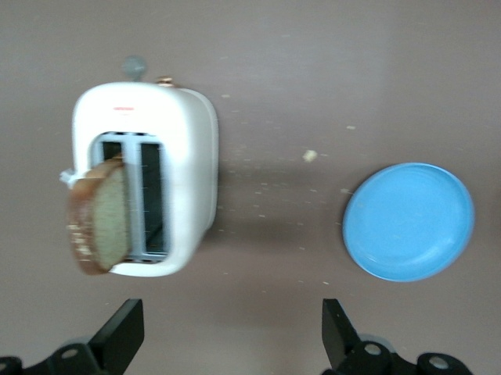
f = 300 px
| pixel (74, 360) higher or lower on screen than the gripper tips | lower |
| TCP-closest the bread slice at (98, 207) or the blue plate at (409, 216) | the bread slice |
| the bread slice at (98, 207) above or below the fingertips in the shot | above |
